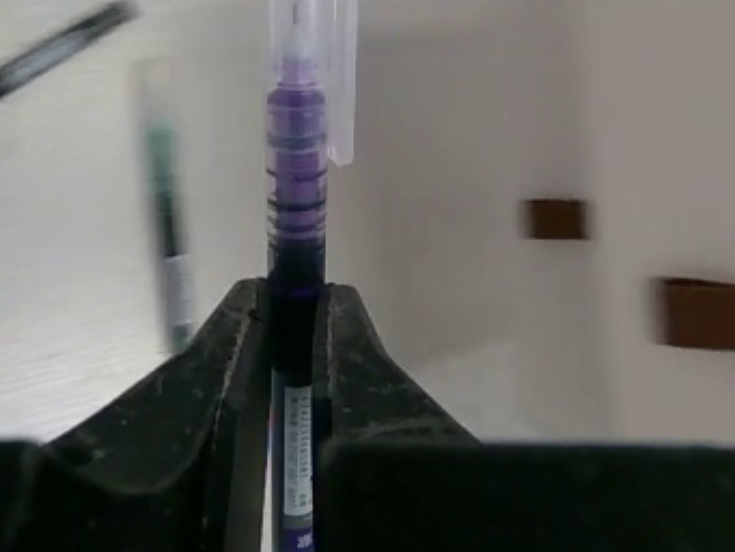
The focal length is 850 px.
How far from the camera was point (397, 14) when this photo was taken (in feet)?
1.346

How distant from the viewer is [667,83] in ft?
0.885

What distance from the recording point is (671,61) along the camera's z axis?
0.874 ft

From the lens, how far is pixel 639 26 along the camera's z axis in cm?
27.3

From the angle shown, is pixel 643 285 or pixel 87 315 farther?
pixel 87 315

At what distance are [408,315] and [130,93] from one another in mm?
181

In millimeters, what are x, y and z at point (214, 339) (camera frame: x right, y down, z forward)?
(-20, 8, 112)

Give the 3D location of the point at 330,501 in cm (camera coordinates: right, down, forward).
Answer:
(-0.1, 0.9, 3.4)

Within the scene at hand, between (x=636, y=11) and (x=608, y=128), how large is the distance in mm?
40

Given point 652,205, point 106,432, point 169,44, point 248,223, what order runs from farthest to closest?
point 248,223 → point 169,44 → point 652,205 → point 106,432

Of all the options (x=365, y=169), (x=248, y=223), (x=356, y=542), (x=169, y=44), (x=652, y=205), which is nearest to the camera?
(x=356, y=542)

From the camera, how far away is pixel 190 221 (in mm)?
360

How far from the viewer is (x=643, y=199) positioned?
0.943ft

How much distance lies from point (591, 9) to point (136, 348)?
22.2cm

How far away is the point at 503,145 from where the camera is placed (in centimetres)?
46.2

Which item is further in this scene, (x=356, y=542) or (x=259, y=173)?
(x=259, y=173)

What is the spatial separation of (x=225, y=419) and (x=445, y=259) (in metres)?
0.365

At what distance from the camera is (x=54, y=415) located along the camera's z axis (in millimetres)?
337

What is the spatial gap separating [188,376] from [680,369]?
228 mm

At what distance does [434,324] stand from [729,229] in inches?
8.05

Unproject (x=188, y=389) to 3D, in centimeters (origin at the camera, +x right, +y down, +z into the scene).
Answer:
(-2.0, 1.2, 9.5)

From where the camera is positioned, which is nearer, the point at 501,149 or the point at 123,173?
the point at 123,173

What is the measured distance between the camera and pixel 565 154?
0.438 metres
